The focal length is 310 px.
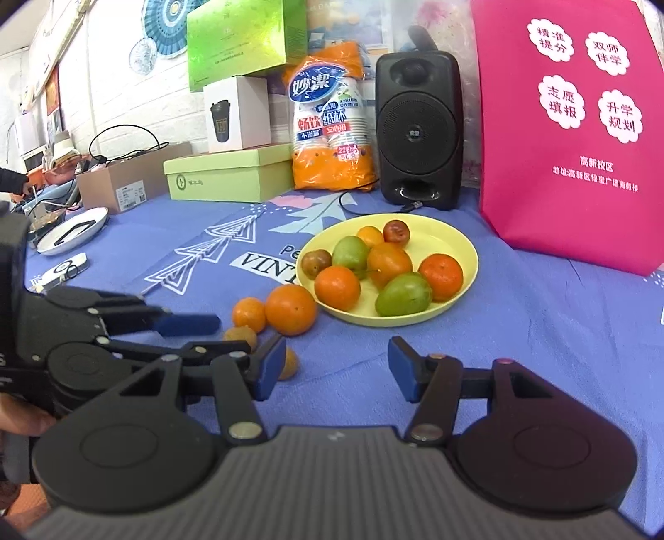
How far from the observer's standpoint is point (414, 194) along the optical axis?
43.9cm

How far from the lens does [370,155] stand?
0.50m

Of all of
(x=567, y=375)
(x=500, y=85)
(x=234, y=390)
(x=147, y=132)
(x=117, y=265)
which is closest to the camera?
(x=234, y=390)

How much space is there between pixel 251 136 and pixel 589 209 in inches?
22.53

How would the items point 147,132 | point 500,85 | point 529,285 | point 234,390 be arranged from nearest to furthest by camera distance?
point 234,390 → point 529,285 → point 500,85 → point 147,132

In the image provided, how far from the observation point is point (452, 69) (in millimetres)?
326

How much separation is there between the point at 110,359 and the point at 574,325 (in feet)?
1.09

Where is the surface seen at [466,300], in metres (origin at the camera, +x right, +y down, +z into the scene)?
(0.117, 0.031, 0.257)

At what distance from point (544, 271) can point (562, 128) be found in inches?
6.85

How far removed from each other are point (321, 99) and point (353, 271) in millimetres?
344

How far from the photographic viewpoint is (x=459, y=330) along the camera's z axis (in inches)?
9.01

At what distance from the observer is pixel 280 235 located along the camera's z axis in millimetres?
408

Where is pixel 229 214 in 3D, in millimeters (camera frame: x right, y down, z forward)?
(-175, -86, 488)

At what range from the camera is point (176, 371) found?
0.08m

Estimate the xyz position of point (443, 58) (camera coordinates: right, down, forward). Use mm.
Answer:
(145, -276, 322)

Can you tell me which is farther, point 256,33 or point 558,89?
point 256,33

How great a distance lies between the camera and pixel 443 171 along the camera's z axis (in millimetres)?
394

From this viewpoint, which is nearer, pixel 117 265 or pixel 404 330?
pixel 404 330

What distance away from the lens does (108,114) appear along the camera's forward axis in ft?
2.74

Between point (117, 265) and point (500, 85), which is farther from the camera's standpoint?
point (117, 265)

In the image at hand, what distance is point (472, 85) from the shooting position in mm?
413

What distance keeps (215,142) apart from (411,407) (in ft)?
1.92

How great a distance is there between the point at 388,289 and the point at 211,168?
1.443 feet
